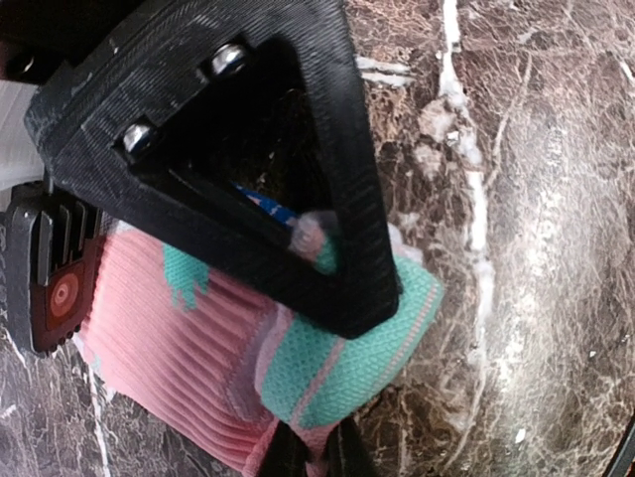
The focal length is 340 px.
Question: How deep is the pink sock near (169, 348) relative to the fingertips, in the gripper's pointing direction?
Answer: roughly 1.8 cm

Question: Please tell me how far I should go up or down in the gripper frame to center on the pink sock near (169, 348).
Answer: 1.0 cm up

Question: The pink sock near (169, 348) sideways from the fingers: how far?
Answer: 4.9 cm to the left

